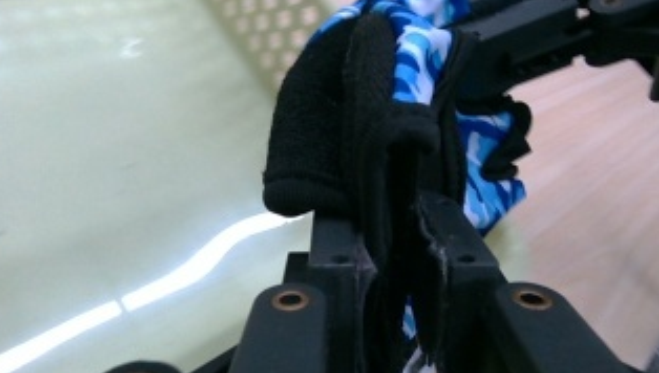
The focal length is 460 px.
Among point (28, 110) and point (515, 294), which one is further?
point (28, 110)

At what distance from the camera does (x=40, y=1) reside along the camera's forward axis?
0.854ft

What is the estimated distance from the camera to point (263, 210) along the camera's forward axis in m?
0.25

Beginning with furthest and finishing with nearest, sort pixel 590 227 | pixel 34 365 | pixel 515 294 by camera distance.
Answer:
pixel 590 227, pixel 34 365, pixel 515 294

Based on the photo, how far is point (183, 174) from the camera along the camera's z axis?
23.9 centimetres

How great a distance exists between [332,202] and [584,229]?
32.3 centimetres

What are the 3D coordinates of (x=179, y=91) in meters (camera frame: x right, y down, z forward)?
(-0.086, -0.055, 0.266)

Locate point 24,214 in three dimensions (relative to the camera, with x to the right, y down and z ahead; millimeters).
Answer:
(-131, 12, 199)

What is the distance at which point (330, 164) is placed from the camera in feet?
0.30

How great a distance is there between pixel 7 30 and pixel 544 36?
0.26 m

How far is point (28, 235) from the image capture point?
0.642 ft

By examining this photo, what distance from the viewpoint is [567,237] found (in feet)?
1.09

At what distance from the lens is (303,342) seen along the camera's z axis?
0.06m

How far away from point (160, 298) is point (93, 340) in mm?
30

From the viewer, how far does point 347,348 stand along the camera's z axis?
7.7cm

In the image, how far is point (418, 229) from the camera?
0.280 ft

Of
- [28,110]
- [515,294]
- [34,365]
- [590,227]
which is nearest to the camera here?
[515,294]

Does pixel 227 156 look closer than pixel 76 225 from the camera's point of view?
No

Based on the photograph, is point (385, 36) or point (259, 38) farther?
point (259, 38)

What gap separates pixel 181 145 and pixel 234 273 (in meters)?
0.08

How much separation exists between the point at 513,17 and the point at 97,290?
0.19 meters

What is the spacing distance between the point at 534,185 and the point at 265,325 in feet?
1.09

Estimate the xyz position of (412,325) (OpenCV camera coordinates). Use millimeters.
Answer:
(17, 28, 91)
